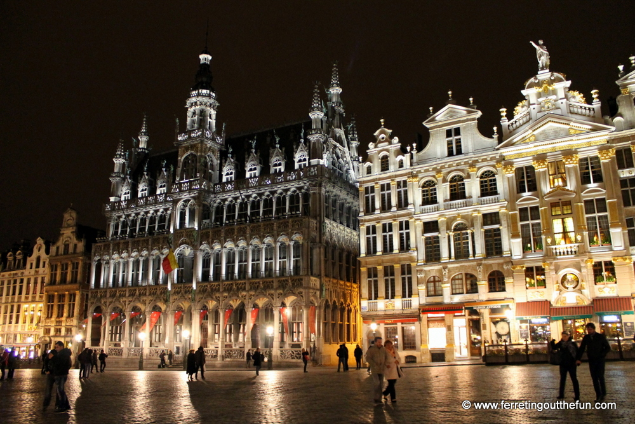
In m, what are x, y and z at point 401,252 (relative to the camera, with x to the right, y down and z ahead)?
(7.21, 3.51, 48.12)

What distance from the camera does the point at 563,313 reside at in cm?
4019

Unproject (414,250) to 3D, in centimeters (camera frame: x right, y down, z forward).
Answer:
(824, 324, 4744)

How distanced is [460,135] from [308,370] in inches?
920

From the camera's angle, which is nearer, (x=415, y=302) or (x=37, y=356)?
(x=415, y=302)

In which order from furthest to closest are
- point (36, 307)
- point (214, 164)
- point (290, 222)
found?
point (36, 307) > point (214, 164) > point (290, 222)

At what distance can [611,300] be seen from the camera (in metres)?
39.2

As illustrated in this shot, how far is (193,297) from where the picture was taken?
55.8m

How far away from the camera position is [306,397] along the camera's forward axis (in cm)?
1864

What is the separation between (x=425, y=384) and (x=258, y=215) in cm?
3721

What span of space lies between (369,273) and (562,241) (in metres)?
16.1

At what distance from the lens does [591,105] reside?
141 feet

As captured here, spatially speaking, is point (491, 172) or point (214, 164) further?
point (214, 164)

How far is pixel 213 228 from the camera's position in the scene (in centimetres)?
5691

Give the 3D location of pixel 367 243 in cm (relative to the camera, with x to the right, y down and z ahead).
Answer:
(456, 281, 5028)

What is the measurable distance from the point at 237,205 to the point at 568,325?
33.4 metres

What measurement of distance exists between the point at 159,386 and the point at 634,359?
25.9 meters

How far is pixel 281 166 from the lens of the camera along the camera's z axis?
5759cm

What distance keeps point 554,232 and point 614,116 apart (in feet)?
33.8

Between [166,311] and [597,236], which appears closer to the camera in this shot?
[597,236]

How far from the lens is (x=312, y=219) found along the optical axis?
51844mm

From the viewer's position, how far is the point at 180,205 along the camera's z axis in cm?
6047

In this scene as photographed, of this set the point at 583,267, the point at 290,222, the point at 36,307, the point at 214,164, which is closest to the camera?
the point at 583,267
